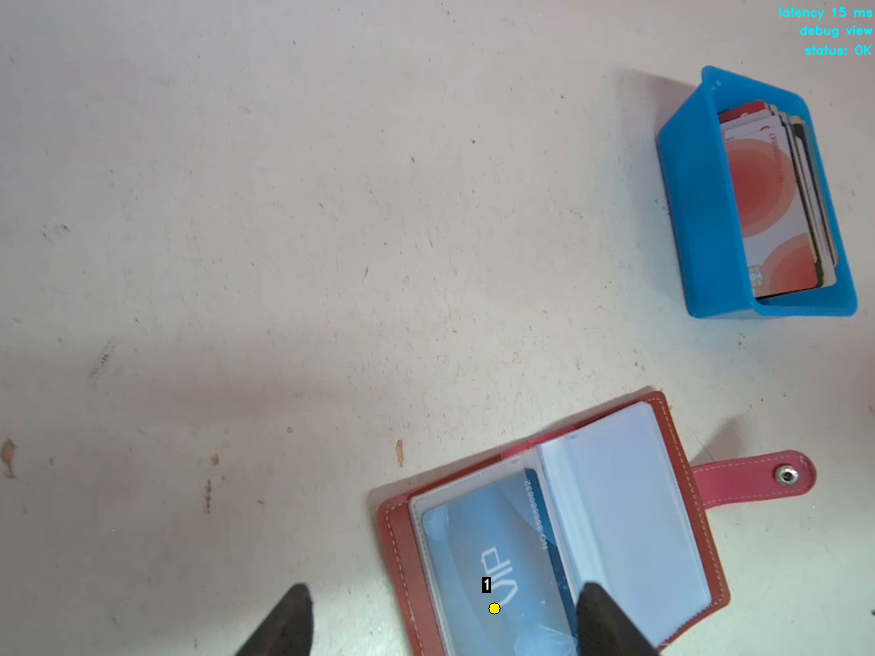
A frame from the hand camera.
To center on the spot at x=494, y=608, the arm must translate right.
